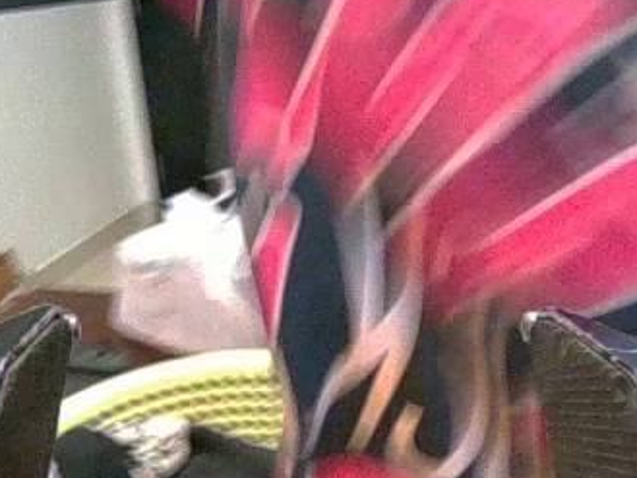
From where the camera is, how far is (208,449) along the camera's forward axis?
1.326ft

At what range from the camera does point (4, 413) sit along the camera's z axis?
79mm

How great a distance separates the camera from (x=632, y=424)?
86 mm

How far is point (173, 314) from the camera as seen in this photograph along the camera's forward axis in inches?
30.26

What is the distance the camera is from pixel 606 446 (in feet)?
0.300

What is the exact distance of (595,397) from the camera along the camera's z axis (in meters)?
0.094

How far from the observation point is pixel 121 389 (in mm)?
539

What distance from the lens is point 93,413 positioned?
523 mm
